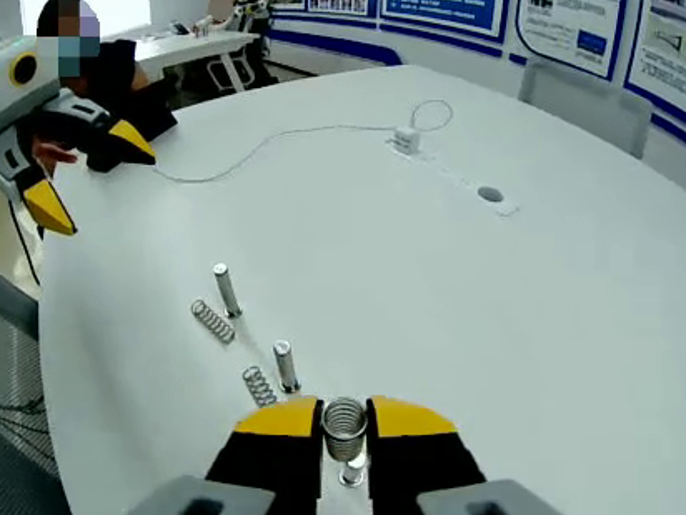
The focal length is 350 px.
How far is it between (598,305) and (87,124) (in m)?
0.525

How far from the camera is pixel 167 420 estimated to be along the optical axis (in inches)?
9.08

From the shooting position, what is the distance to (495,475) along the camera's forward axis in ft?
0.664

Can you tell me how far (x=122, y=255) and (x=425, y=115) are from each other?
0.646m

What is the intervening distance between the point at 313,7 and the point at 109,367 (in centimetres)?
393.1

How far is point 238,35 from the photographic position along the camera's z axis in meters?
1.973

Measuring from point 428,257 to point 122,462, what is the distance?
356 millimetres

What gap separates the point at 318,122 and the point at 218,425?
588 mm

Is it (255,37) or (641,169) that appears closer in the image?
(641,169)

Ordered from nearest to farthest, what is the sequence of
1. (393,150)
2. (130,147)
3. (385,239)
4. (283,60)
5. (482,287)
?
(130,147) < (482,287) < (385,239) < (393,150) < (283,60)

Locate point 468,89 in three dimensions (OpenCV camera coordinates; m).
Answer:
(0.382, -0.505, 0.926)

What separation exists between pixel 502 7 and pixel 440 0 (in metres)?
0.516

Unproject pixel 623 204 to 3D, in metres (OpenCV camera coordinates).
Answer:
(0.508, -0.086, 0.480)

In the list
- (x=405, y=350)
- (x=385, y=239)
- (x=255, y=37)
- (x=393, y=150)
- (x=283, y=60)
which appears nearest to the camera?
(x=405, y=350)

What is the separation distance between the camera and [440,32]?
2.115 meters

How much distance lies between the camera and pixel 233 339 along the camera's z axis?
0.295m

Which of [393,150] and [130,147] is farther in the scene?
[393,150]

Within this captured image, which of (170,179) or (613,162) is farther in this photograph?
(613,162)

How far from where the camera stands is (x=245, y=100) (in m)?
0.784

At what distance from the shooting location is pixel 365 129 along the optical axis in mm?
636

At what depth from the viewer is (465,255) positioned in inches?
14.89

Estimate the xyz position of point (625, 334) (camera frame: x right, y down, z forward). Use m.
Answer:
(0.305, 0.090, 0.284)

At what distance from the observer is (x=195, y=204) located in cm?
44.9
